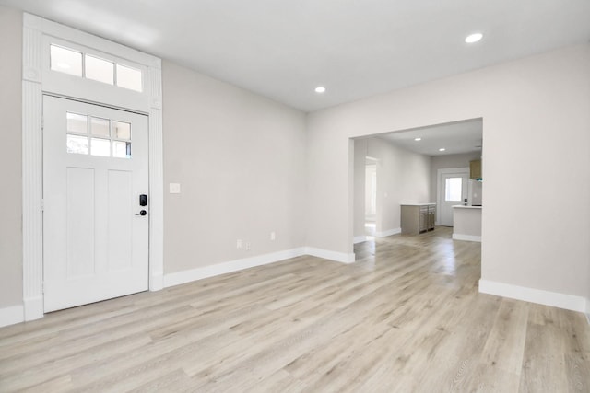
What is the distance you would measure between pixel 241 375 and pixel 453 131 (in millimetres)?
6703

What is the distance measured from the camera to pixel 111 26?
2.70m

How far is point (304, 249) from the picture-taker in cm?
536

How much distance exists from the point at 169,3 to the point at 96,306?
119 inches

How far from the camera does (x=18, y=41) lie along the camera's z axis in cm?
247

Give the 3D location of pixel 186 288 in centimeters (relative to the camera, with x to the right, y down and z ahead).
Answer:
(-134, 114, 338)

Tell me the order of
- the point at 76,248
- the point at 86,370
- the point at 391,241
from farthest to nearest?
the point at 391,241 > the point at 76,248 > the point at 86,370

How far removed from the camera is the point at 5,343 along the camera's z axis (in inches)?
82.8

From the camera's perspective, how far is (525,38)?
2.76m

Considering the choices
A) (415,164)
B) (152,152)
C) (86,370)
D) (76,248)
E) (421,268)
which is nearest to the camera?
(86,370)

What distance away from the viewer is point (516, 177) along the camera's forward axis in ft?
10.5

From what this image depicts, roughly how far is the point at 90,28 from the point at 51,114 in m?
0.95

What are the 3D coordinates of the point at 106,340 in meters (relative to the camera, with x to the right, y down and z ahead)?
(-1.51, 1.15, 2.18)

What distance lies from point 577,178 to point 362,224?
14.3 feet

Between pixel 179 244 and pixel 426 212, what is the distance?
25.0 feet

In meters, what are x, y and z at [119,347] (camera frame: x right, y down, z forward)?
(-1.34, 1.16, 2.08)

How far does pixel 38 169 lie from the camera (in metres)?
2.57

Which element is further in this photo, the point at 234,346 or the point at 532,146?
the point at 532,146

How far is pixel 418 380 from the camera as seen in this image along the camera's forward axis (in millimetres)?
1723

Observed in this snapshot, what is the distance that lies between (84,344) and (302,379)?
173 centimetres

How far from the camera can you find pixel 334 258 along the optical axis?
494cm

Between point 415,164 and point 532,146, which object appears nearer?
point 532,146

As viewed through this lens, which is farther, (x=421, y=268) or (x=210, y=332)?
(x=421, y=268)
